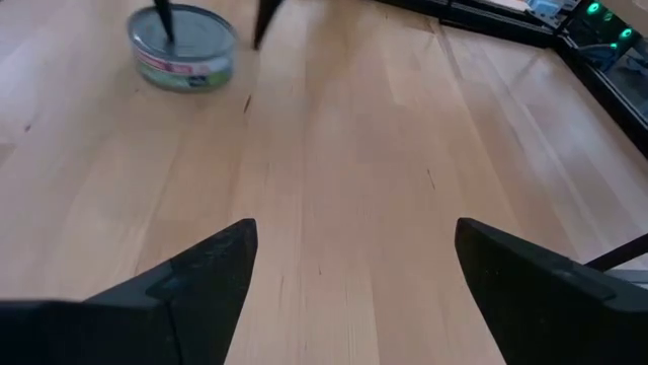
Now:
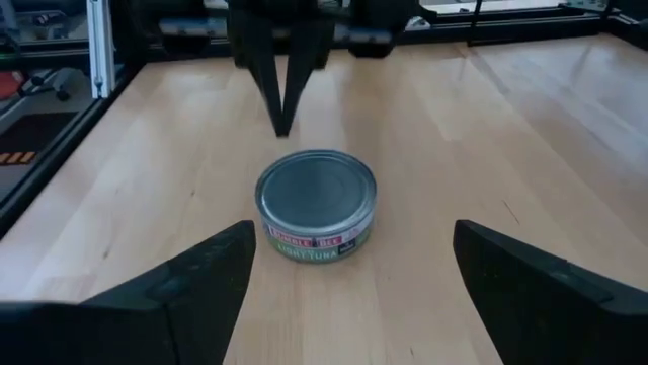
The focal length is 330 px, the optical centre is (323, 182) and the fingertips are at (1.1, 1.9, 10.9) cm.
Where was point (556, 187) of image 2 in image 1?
[473, 168]
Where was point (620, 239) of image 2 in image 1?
[505, 219]
